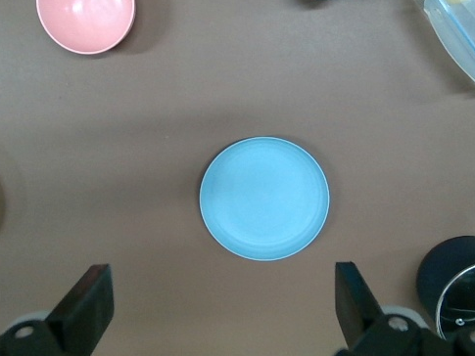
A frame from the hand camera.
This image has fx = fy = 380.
Relative to the jaws, the side-to-side position of the blue plate at pixel x=264, y=199 is 38 millimeters to the right.
The forward offset of the blue plate at pixel x=264, y=199 from the gripper's fingertips along the gripper's axis is 434 millimeters.
